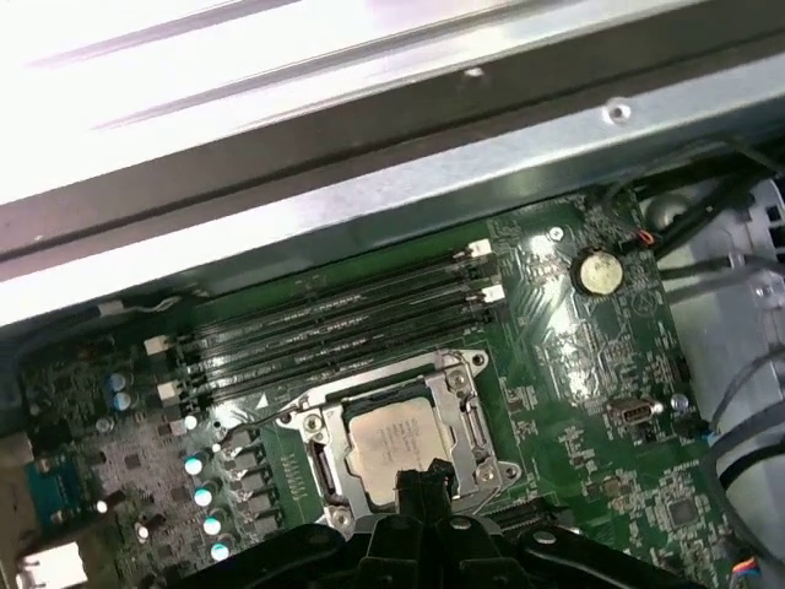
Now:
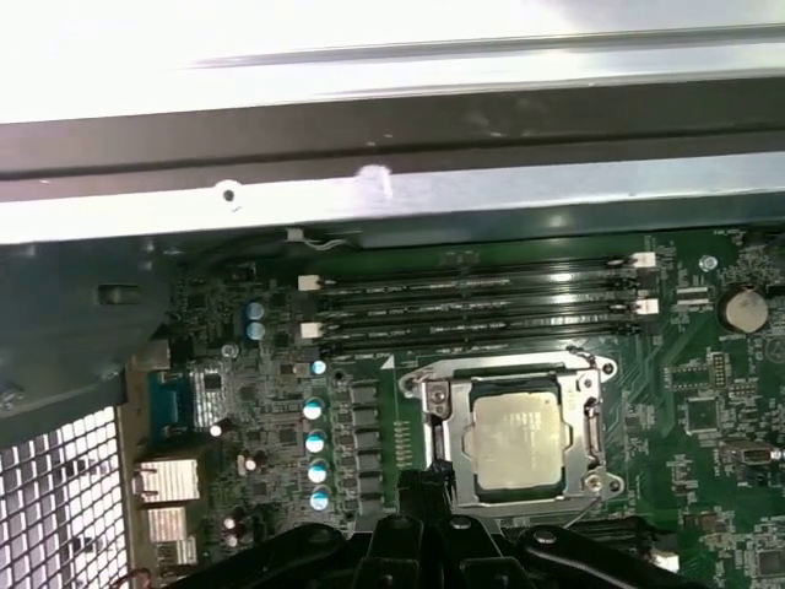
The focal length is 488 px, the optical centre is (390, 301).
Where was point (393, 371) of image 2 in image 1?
[268, 408]
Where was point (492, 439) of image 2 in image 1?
[375, 455]
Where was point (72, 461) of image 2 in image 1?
out of view
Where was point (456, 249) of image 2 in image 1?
[303, 277]
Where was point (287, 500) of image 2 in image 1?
[194, 556]
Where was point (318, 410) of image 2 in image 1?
[199, 464]
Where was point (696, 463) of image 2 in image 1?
[588, 432]
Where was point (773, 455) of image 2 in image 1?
[654, 410]
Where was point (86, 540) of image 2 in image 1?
out of view
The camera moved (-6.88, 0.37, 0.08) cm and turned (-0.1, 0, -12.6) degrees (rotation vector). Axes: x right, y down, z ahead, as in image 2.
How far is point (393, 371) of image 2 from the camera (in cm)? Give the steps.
In image 1: (268, 408)
Lens distortion: small
Without the rotation = (268, 408) rotated by (0.1, 0, 12.6) degrees = (248, 378)
Disparity in x = 248 - 393 = -145 px
Pixels from centre = 248 - 390 = -142 px
Depth = (focal length * move right - pixels from centre * move ahead) / disparity = (488 * (-6.88) - (-142) * 0.08) / (-145) = (-3357.44 - (-11.36)) / (-145) = -3346.08 / (-145) = 23.1 cm
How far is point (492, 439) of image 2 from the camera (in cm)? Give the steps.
In image 1: (375, 455)
Lens distortion: small
Without the rotation = (375, 455) rotated by (0.1, 0, 12.6) degrees = (342, 447)
Disparity in x = 342 - 492 = -150 px
Pixels from centre = 342 - 390 = -48 px
Depth = (focal length * move right - pixels from centre * move ahead) / disparity = (488 * (-6.88) - (-48) * 0.08) / (-150) = (-3357.44 - (-3.84)) / (-150) = -3353.6 / (-150) = 22.4 cm
